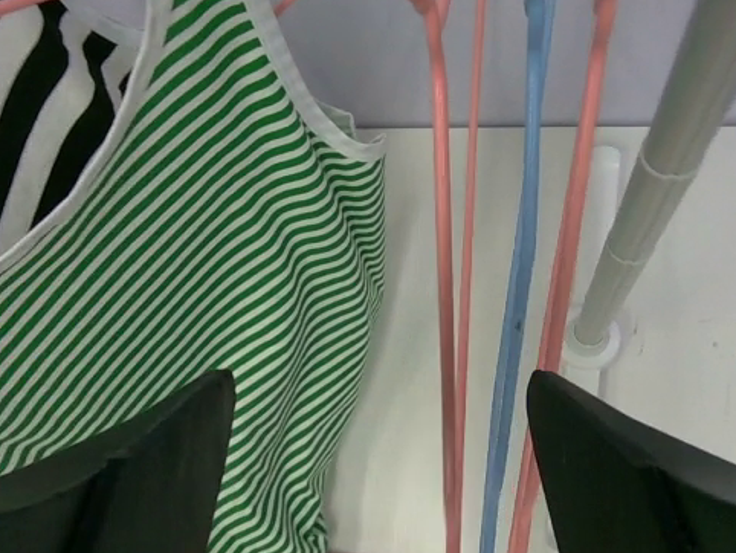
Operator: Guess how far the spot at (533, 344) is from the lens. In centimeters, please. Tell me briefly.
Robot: Approximately 54 cm.
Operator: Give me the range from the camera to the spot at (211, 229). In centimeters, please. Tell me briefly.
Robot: 35 cm or so.
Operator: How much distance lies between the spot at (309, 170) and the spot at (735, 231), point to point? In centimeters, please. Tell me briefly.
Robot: About 41 cm.
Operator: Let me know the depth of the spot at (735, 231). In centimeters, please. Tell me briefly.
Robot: Estimated at 53 cm.
